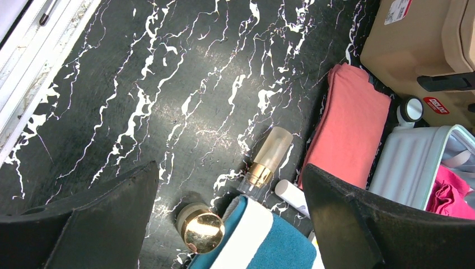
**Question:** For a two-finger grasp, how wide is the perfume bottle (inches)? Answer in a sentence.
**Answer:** The perfume bottle has a width of 1.4 in.

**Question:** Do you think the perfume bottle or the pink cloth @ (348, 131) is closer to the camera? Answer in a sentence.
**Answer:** The nearer to the camera, of the perfume bottle and the pink cloth @ (348, 131), is the perfume bottle.

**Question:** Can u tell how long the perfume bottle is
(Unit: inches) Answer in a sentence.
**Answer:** The estimated length of the perfume bottle is 4.7 in.

